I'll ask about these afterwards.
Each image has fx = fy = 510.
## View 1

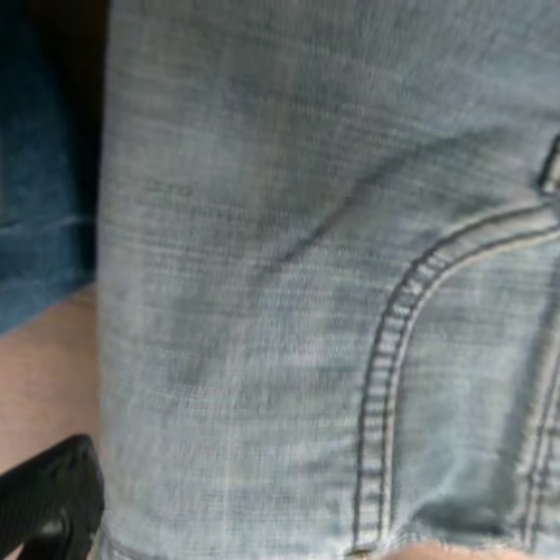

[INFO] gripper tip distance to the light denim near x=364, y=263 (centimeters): 5
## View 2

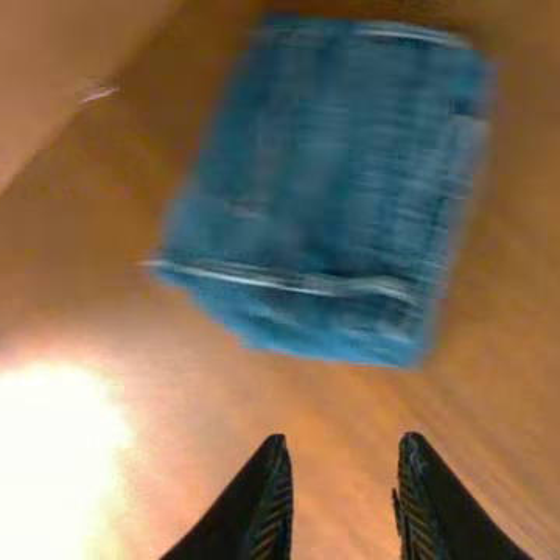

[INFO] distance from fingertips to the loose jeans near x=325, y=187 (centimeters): 28
